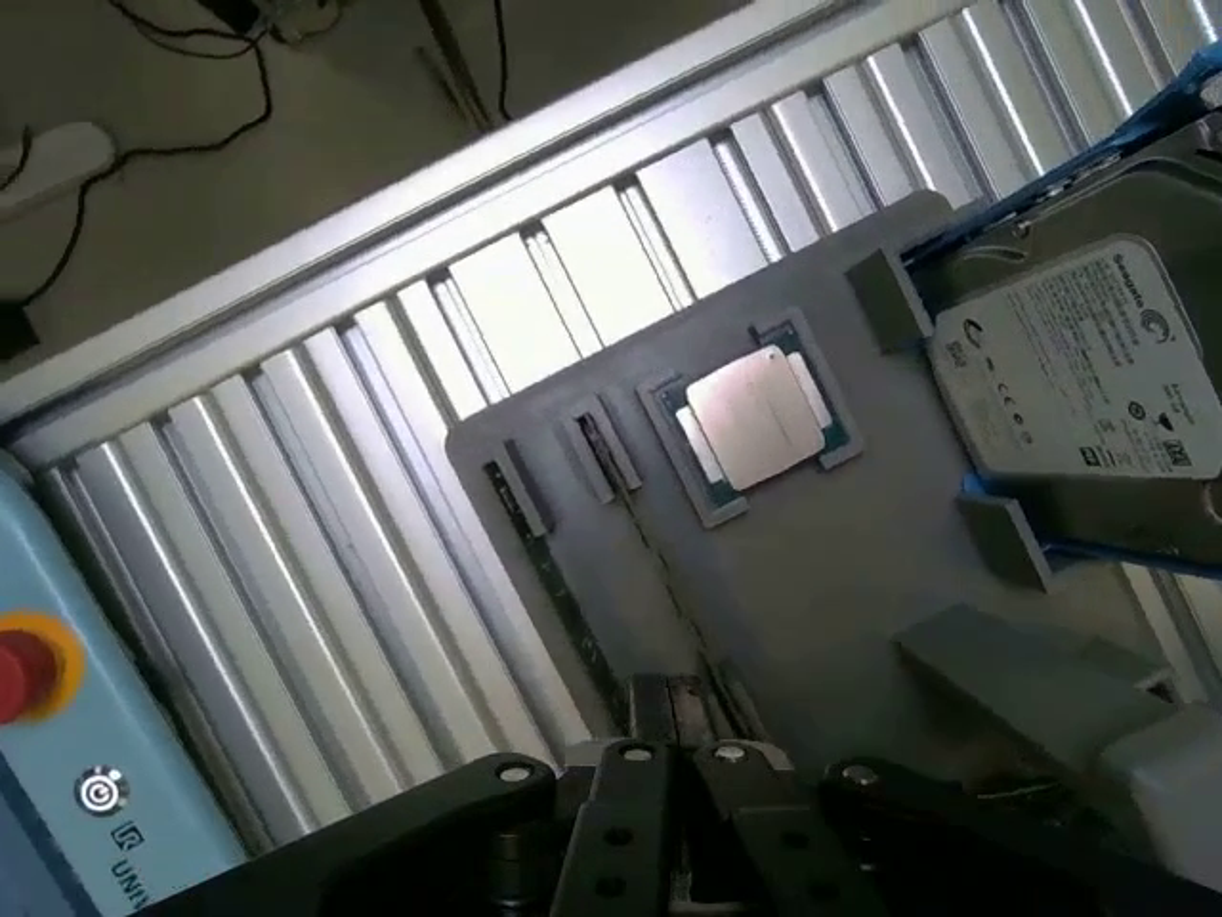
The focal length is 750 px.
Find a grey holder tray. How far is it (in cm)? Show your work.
Pixel: (802, 595)
Endpoints: (563, 670), (969, 465)
Size in pixels = √((969 - 563)² + (670 - 465)²) = 455 px
Physical size ≈ 16.9 cm
Depth = focal length · physical size / size in pixels = 750 · 16.9 / 455 = 27.9 cm
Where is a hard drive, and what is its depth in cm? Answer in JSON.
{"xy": [1089, 373], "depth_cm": 19.0}
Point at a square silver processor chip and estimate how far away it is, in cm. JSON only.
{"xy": [755, 415], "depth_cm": 26.4}
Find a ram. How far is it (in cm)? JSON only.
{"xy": [554, 583], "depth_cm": 27.6}
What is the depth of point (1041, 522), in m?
0.25
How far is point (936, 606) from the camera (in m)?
0.28
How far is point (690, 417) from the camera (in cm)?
26.5
